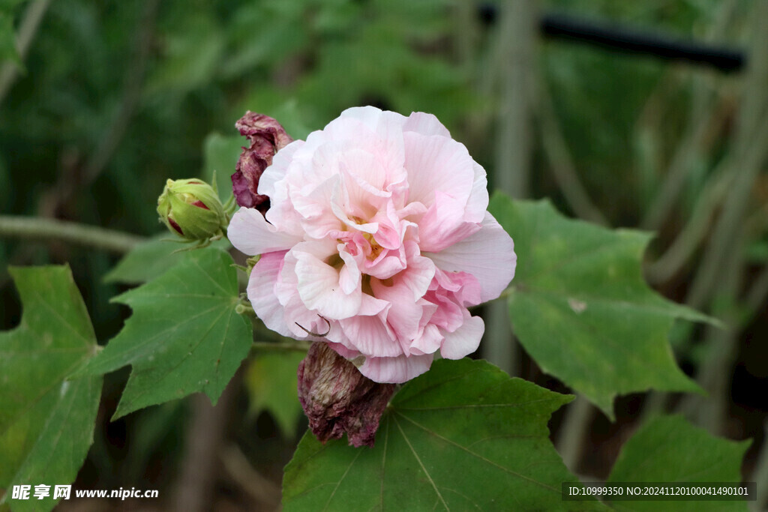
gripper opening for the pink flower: 3.4 inches
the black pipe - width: 0.7 inches
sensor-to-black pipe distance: 23.4 inches
